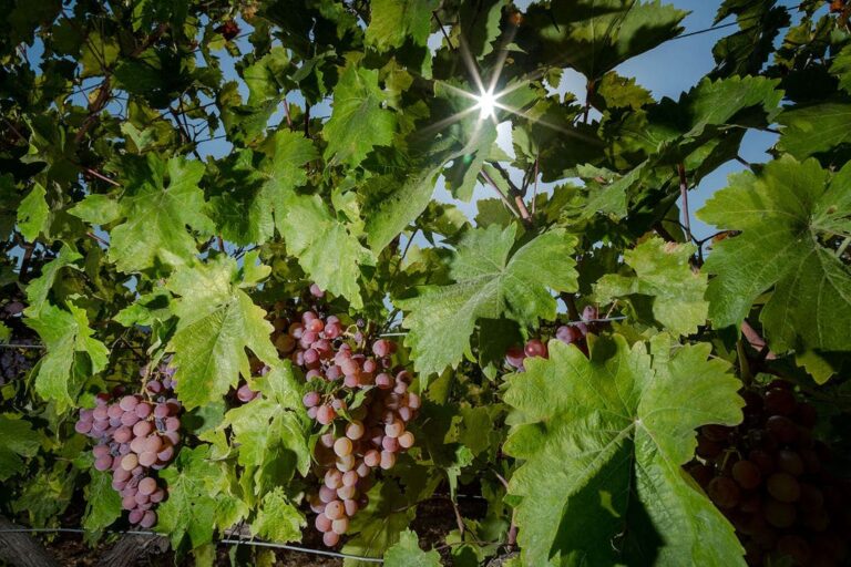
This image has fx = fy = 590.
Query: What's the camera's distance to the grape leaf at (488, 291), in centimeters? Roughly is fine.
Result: approx. 51 centimeters
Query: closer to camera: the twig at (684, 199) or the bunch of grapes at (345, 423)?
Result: the twig
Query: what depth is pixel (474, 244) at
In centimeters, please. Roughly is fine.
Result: approx. 56 centimeters
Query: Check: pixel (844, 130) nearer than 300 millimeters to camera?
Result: no
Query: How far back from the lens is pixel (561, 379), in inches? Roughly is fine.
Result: approx. 18 inches
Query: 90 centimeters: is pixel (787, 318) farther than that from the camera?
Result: no
